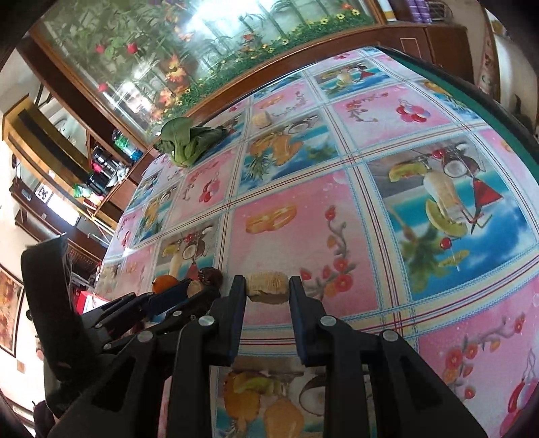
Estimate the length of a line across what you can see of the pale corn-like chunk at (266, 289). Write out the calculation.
True size ~ 1.9 cm
Endpoints: (266, 271), (267, 303)
Apparent size = sqrt((267 - 266)**2 + (303 - 271)**2) = 32 px
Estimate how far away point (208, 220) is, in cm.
24.8
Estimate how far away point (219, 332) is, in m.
0.075
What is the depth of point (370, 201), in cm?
14.8
